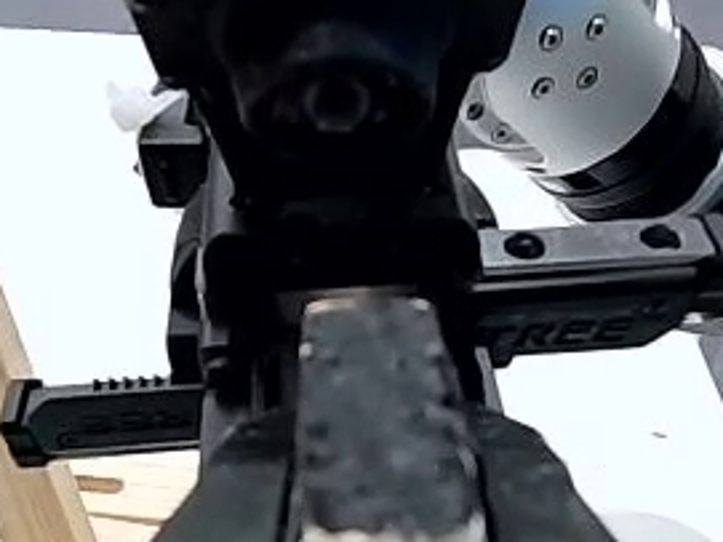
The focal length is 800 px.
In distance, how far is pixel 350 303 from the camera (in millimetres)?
90

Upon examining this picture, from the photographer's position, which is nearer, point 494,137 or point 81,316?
point 494,137

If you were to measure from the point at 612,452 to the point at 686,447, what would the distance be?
47 millimetres

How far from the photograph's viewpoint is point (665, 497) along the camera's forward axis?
0.43 meters

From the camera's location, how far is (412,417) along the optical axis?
7.1cm

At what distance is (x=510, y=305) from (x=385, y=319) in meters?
0.07

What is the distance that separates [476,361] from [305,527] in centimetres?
9.0

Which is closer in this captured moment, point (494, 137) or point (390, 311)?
point (390, 311)

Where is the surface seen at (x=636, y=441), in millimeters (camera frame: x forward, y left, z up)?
(466, -164, -101)

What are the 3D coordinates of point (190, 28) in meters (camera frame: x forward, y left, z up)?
(0.094, 0.018, 0.026)

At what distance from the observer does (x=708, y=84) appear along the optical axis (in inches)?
11.43

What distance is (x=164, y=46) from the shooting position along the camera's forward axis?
0.316 feet

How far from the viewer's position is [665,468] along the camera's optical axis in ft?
1.47

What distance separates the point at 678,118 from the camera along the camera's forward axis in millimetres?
283

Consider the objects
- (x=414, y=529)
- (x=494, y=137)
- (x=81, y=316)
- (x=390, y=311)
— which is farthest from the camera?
(x=81, y=316)

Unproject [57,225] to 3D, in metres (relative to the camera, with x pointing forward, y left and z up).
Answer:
(0.659, 0.239, 0.033)

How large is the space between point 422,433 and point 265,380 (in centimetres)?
5.9

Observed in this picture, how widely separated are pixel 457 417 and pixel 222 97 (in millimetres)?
52

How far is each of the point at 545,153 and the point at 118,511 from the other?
263 millimetres

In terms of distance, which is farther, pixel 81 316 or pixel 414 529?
pixel 81 316

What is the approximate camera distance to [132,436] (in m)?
0.17

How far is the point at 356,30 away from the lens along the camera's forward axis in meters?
0.09

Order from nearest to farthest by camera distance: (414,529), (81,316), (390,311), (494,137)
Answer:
(414,529) < (390,311) < (494,137) < (81,316)
